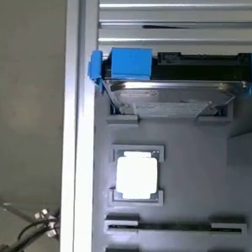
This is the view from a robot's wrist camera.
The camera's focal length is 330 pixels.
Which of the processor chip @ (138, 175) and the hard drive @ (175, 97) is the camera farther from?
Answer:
processor chip
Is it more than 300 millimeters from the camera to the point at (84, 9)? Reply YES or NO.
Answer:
YES
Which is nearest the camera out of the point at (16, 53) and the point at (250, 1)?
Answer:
point at (250, 1)
